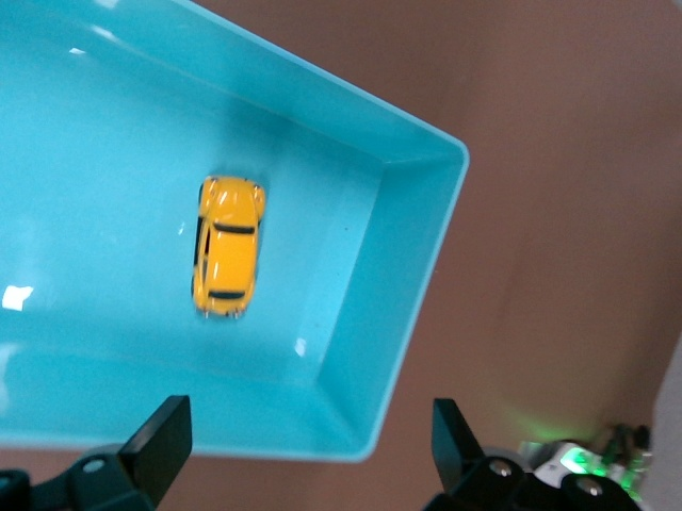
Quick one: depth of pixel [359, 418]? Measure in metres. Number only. 0.32
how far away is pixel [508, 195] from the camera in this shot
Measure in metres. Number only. 0.45
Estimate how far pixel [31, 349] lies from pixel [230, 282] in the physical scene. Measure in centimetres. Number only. 15
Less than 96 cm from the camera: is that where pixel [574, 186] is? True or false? True
